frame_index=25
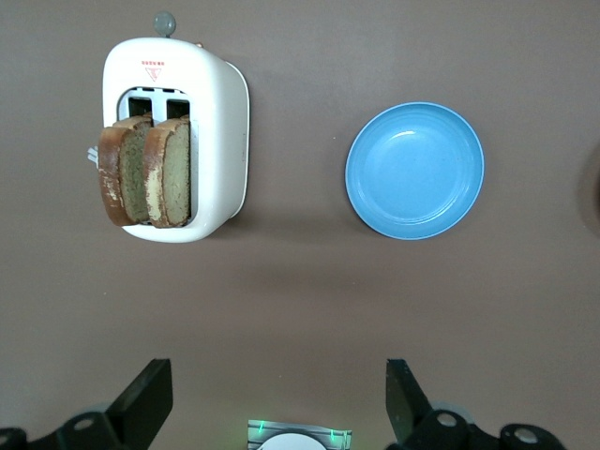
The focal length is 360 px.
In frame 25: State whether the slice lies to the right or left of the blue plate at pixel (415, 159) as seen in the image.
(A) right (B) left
B
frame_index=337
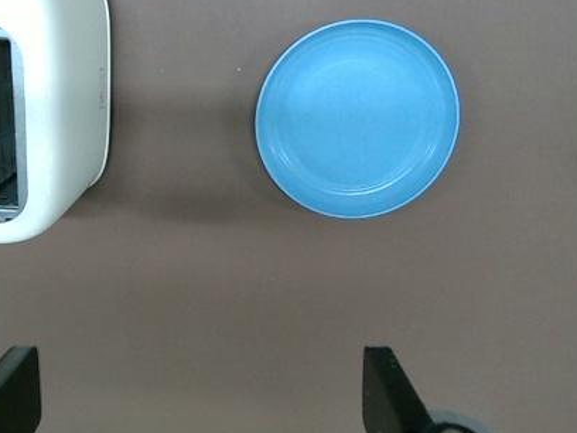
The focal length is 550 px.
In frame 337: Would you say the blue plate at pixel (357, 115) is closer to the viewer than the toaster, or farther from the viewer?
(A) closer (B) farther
B
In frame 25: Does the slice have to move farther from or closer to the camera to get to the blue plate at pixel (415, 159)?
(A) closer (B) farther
B
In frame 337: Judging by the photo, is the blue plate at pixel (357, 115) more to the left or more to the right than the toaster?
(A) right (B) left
A
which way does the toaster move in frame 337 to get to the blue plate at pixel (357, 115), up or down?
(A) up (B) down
B
